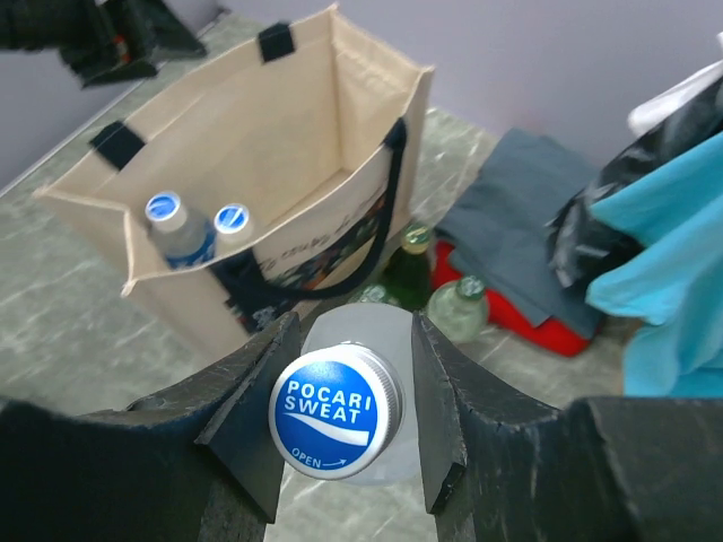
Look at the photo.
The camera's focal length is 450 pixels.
> Does the surface at (x=2, y=360) fall at a range of less than 300 millimetres from the camera?
No.
> how far away is the surface at (x=141, y=141) from the camera in this shot
Report lengths in millimetres. Roughly is fine. Reply in plain English.
Approximately 396 millimetres.
> what is distance of the surface at (x=359, y=317) to the camera
Report lengths in millimetres. Roughly is fine. Reply in plain English.
Looks like 163 millimetres.
> The surface at (x=510, y=277): more than 430 millimetres from the lens or not?
Yes.
